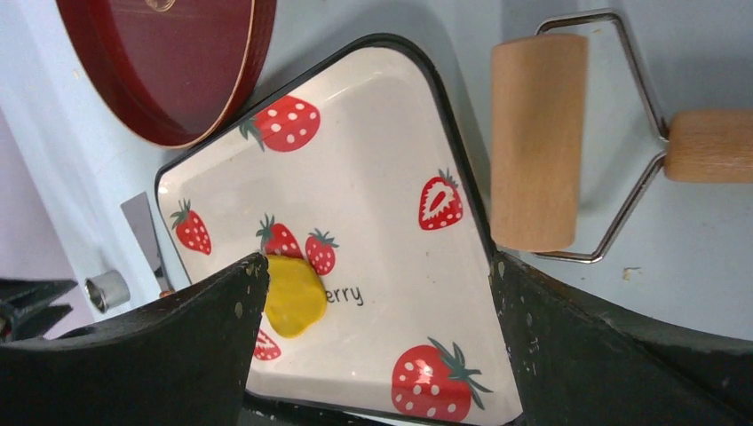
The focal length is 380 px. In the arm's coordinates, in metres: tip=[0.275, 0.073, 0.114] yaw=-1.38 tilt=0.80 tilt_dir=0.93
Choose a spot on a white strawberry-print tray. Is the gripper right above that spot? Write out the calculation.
White strawberry-print tray: pixel (330, 184)
Where the gripper would land: (465, 205)
Error right in the image ≈ -0.109 m
Error up in the image ≈ -0.004 m
Image right, in the arm's axes = (cos(yaw), sin(yaw)) = (cos(-1.38), sin(-1.38)) = (0.190, -0.982)
Image up, in the arm's axes = (-sin(yaw), cos(yaw)) = (0.982, 0.190)
Move = error right × image right + error up × image up = -0.109 × (0.190, -0.982) + (-0.004) × (0.982, 0.190) = (-0.025, 0.106) m
New position = tip + move = (0.275, 0.073) + (-0.025, 0.106) = (0.250, 0.179) m
Distance to move = √((-0.025)² + 0.106²) = 0.109 m
Lined up (within 0.02 m)? 0.109 ≥ 0.02, so no
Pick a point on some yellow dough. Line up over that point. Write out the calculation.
Yellow dough: pixel (297, 297)
Where the gripper would land: (465, 205)
Error right in the image ≈ -0.150 m
Error up in the image ≈ -0.113 m
Image right, in the arm's axes = (cos(yaw), sin(yaw)) = (cos(-1.38), sin(-1.38)) = (0.190, -0.982)
Image up, in the arm's axes = (-sin(yaw), cos(yaw)) = (0.982, 0.190)
Move = error right × image right + error up × image up = -0.150 × (0.190, -0.982) + (-0.113) × (0.982, 0.190) = (-0.139, 0.126) m
New position = tip + move = (0.275, 0.073) + (-0.139, 0.126) = (0.136, 0.199) m
Distance to move = √((-0.139)² + 0.126²) = 0.188 m
Already lined up (within 0.02 m)? 0.188 ≥ 0.02, so no
